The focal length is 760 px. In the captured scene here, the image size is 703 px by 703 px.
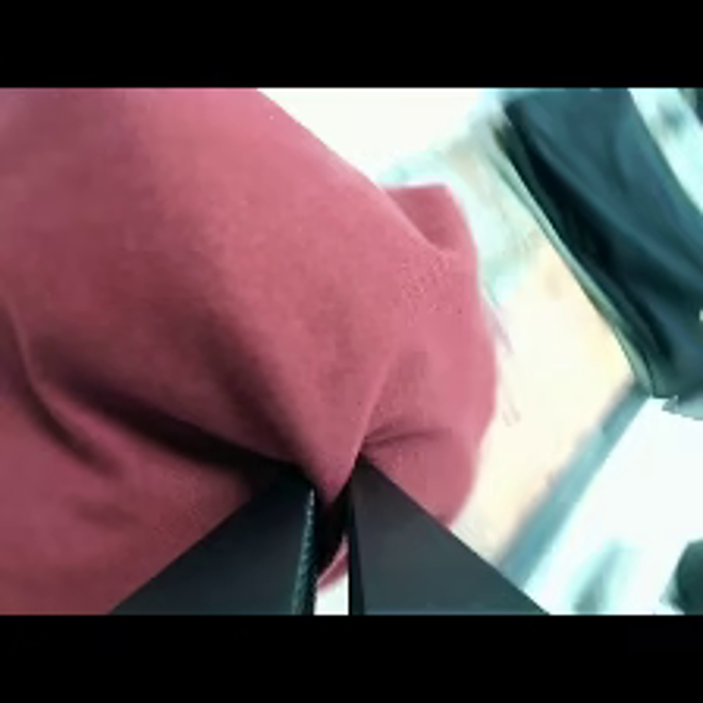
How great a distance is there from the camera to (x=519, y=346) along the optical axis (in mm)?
709

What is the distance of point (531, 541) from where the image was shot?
25.99 inches

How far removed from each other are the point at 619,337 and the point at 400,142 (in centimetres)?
30.6

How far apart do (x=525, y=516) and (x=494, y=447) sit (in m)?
0.067

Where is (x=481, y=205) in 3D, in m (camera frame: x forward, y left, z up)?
(0.723, -0.148, 0.152)

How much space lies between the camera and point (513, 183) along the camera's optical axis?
0.744 metres

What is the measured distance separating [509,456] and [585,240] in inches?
9.60

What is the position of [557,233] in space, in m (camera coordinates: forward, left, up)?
(0.757, -0.230, 0.131)

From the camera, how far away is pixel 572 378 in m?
0.738

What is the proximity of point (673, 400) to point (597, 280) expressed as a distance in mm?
158

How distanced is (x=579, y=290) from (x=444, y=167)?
19.3cm

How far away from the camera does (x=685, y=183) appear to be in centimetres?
93.2

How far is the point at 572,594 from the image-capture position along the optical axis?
66.5cm

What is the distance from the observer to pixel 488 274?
0.706 metres

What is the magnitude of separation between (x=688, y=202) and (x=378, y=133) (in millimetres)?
370

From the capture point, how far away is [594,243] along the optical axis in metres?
0.756

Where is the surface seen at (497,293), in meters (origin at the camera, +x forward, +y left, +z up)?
(0.707, -0.159, 0.066)

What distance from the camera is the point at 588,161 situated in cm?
75.9
